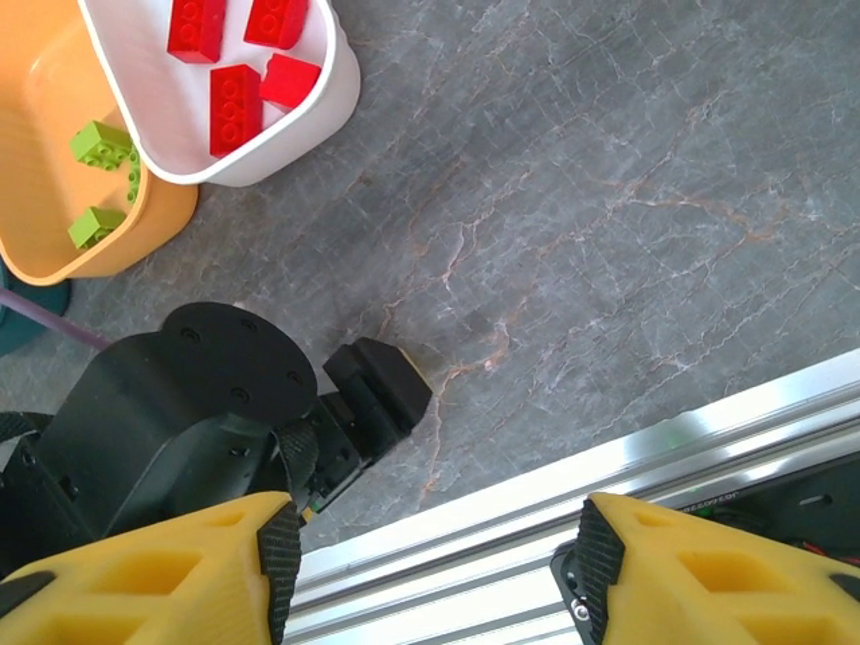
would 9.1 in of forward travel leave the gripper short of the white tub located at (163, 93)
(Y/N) Y.
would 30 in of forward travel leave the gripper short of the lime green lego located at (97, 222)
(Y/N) N.
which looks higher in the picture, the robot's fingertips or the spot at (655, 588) The robot's fingertips are higher in the picture.
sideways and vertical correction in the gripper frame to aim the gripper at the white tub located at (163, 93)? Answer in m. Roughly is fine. The in-plane displacement from the gripper axis to the white tub located at (163, 93) amounts to 0.21 m left and 0.05 m up.
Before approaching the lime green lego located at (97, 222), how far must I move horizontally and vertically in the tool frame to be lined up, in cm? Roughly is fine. Move the gripper 27 cm left and 4 cm down.
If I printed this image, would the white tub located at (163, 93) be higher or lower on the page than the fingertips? In the image, the white tub located at (163, 93) appears higher than the fingertips.
